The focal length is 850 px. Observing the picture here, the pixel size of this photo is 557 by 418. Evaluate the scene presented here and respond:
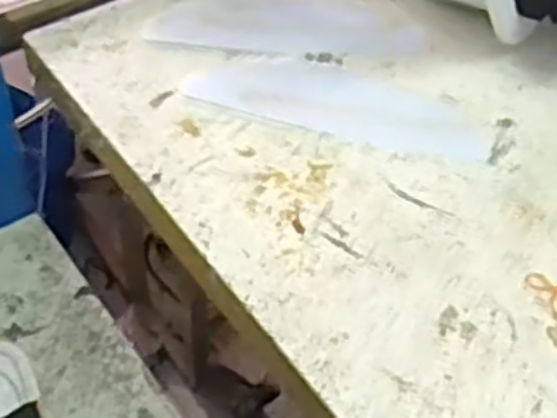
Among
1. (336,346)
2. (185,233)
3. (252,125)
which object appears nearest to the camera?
(336,346)

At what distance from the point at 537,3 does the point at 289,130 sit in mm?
205

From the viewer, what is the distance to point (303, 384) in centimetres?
48.0

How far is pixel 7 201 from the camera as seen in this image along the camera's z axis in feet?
2.04

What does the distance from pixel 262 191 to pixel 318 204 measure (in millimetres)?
38

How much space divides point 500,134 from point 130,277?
878mm

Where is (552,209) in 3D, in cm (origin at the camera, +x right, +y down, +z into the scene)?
(18.0, 0.0, 56.1)

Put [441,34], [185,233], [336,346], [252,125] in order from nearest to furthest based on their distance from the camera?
[336,346] → [185,233] → [252,125] → [441,34]

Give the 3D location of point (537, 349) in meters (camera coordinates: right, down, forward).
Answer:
(0.149, 0.080, 0.494)

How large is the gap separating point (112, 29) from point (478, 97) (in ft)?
0.93

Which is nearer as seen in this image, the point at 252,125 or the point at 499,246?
the point at 499,246

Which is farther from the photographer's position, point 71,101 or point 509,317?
point 71,101

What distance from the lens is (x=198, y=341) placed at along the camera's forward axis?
1.27 metres

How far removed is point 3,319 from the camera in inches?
22.49

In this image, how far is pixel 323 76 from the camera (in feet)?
2.08

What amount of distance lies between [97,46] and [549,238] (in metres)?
0.35

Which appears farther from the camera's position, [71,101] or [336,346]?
[71,101]

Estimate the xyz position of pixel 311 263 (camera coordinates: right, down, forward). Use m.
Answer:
(0.020, 0.033, 0.524)

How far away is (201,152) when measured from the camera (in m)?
0.58

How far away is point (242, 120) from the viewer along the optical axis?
1.973 feet

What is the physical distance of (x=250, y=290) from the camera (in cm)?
50.8

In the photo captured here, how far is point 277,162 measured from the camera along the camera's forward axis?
22.67 inches

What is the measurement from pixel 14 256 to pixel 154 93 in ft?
0.50
